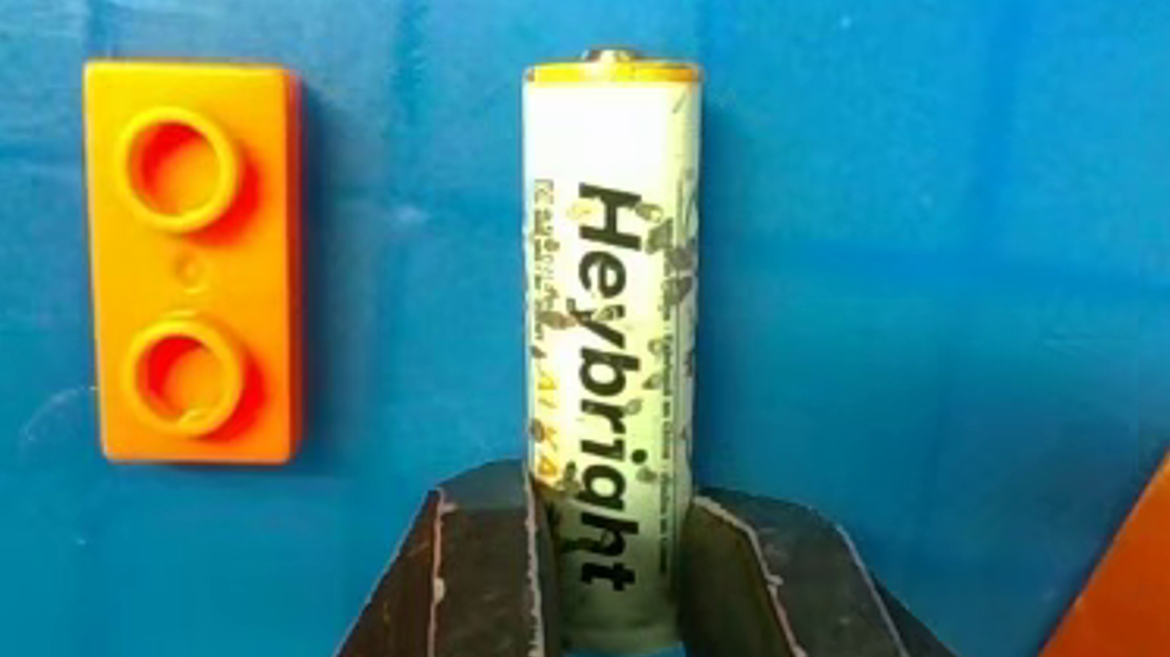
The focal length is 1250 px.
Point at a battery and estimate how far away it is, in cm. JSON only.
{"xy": [614, 337], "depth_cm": 10.5}
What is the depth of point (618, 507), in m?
0.108
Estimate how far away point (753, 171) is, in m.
0.108
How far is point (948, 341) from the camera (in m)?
0.114
